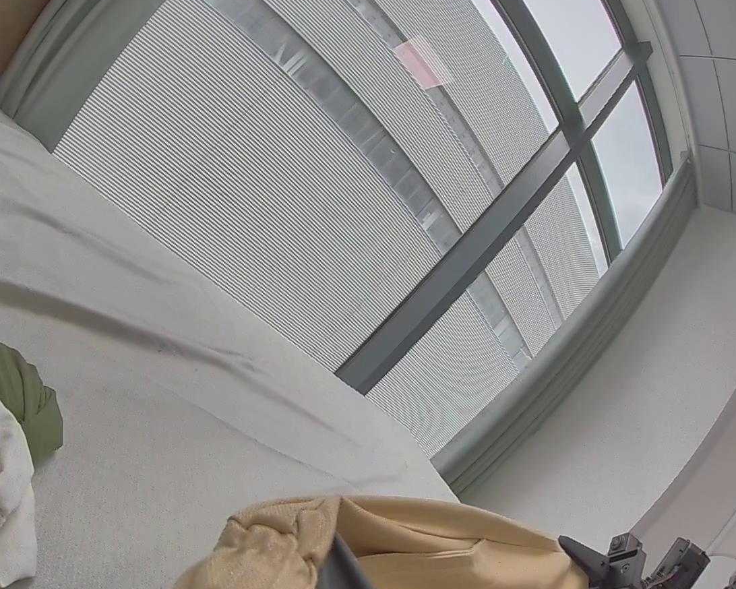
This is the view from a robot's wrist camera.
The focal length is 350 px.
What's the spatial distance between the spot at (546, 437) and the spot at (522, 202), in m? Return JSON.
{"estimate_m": 1.297}
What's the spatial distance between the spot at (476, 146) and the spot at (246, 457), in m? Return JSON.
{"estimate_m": 1.480}
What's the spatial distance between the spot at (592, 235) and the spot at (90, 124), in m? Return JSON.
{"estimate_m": 2.331}
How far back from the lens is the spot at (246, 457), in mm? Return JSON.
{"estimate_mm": 352}
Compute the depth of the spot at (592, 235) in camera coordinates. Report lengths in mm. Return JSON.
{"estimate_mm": 1879}
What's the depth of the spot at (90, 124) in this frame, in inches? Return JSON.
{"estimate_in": 30.4}
